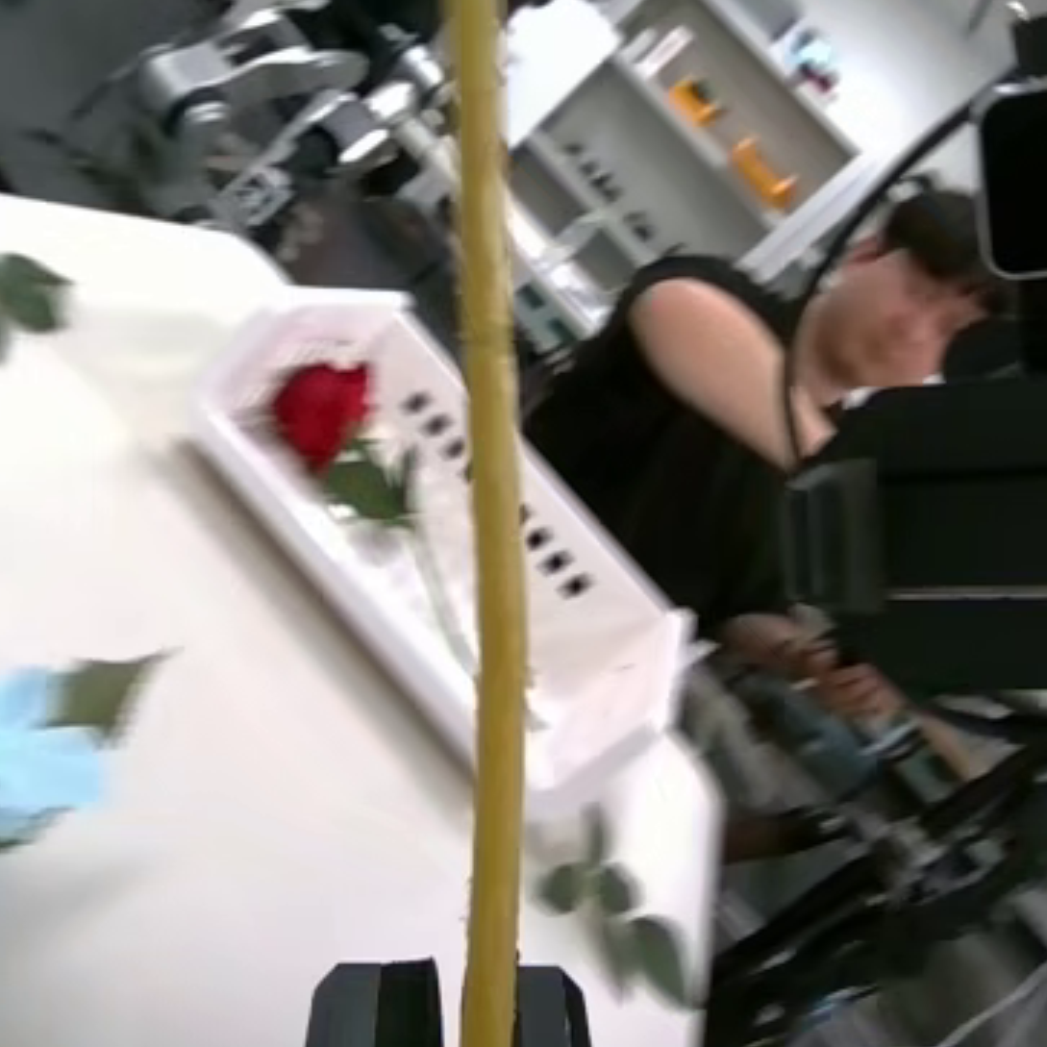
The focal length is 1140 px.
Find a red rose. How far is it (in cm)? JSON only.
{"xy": [318, 416], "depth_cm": 80.2}
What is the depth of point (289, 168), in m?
2.145
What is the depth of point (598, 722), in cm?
78.5
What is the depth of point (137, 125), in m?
2.281
